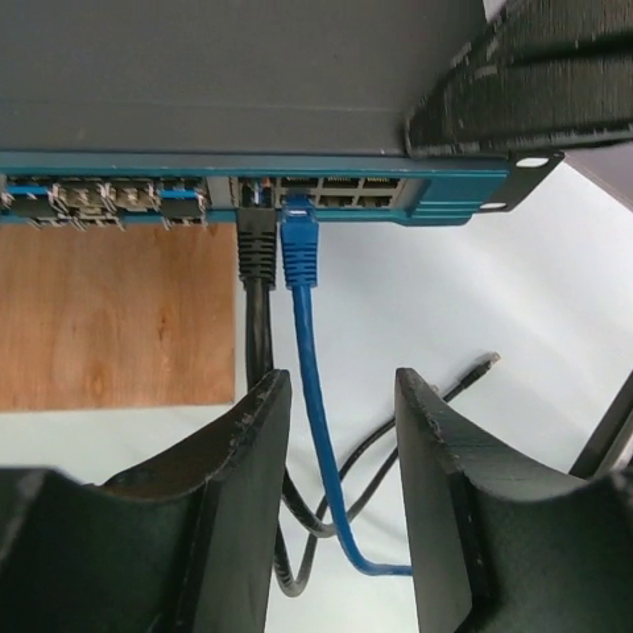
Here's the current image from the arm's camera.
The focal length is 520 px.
The lateral move that lines the hand up with the brown wooden board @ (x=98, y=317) is 21 centimeters left.
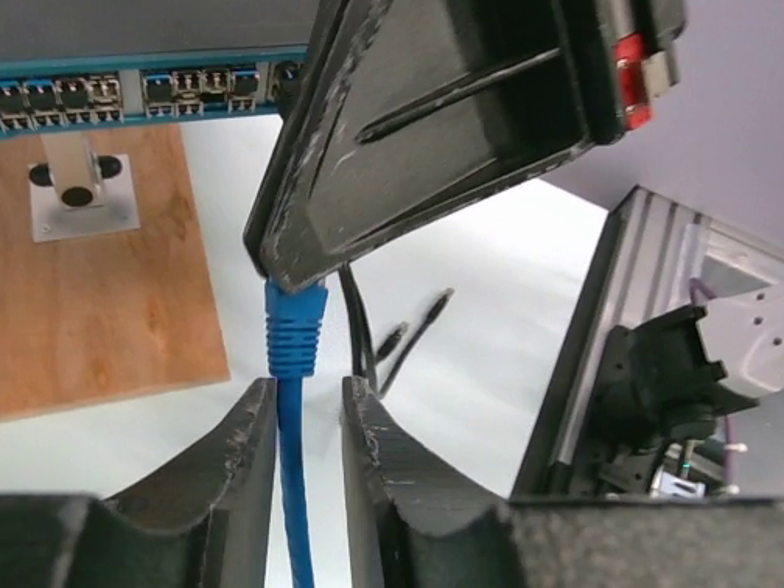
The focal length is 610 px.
The lateral move that lines the hand up with the brown wooden board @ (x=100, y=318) is 19 centimeters left.
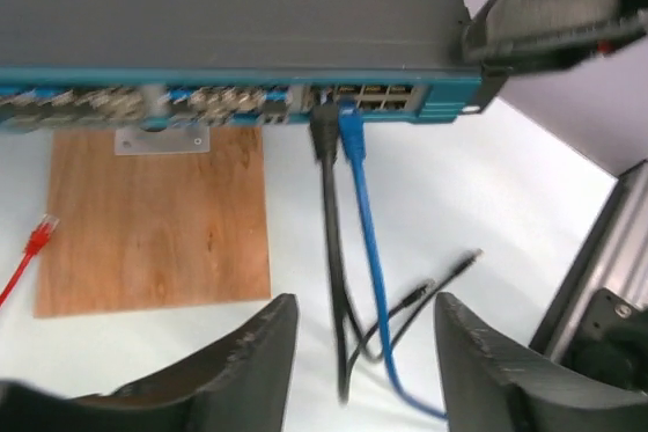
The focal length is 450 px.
The lateral move that lines the hand up with the brown wooden board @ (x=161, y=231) is 22 centimeters left.
